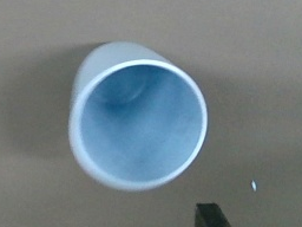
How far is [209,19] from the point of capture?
35.5cm

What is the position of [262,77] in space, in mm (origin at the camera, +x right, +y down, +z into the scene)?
(89, -30, 382)

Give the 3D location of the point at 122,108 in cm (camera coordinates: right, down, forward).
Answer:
(-2.3, -0.5, 36.0)

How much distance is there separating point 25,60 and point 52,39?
0.03m

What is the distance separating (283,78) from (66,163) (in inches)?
7.44

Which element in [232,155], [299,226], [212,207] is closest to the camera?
[212,207]

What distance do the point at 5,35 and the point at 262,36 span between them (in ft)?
0.66

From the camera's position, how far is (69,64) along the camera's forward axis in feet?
1.13

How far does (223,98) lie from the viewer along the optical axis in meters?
0.38

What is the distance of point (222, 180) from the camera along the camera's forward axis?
0.41 metres

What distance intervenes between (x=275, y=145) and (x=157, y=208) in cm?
11.3

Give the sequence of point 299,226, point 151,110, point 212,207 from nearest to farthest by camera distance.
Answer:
1. point 212,207
2. point 151,110
3. point 299,226

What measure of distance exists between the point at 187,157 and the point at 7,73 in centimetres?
14.9

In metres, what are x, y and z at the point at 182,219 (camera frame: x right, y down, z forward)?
(0.025, 0.090, 0.413)

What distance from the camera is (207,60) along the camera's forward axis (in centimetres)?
36.7

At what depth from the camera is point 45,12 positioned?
32.6cm

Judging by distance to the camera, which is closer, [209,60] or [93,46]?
[93,46]

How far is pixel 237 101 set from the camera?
0.38 m

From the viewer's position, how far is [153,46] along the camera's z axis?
0.35 metres

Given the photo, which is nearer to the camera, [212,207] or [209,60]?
[212,207]

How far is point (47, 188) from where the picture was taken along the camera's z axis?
37.7 cm

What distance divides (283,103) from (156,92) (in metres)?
0.12
